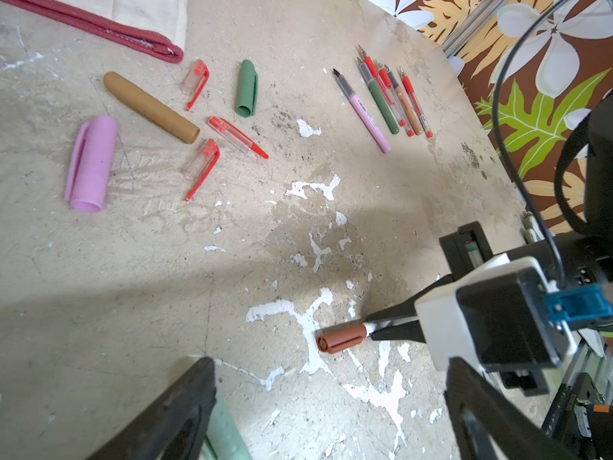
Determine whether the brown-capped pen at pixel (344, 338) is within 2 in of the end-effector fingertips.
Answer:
no
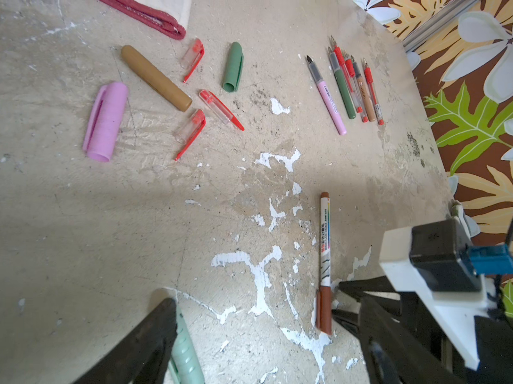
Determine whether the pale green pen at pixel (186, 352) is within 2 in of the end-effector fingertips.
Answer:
no
